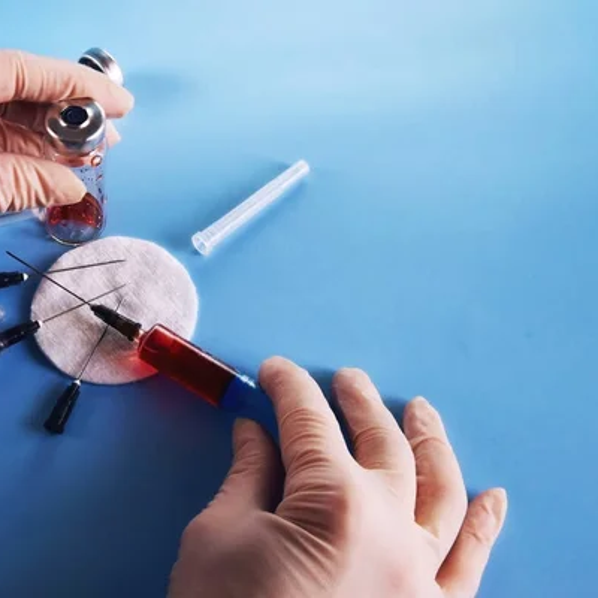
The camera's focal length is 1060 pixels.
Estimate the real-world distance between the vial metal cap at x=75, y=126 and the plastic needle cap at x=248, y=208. Somewhere around 9.1 cm.
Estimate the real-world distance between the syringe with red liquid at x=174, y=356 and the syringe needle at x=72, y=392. Somewhere around 3.6 cm.
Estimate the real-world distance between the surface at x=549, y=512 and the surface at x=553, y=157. Somewhere around 15.0 cm.
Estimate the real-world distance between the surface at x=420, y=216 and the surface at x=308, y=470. Somewhere around 13.1 cm.
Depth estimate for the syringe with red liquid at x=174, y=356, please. The depth is 35.8 cm.
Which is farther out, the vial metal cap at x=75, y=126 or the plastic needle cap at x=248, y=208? That's the plastic needle cap.
